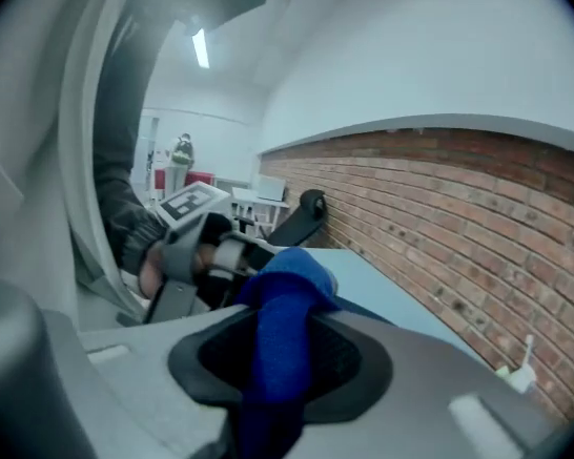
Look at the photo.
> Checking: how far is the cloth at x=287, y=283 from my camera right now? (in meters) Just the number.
0.098
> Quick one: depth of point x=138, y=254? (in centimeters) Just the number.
10.8
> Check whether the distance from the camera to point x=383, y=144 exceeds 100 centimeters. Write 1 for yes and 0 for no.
0
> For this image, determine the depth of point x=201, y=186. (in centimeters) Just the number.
16.2
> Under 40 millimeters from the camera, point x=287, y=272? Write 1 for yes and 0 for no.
0
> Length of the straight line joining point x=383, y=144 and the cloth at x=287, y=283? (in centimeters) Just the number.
94.1
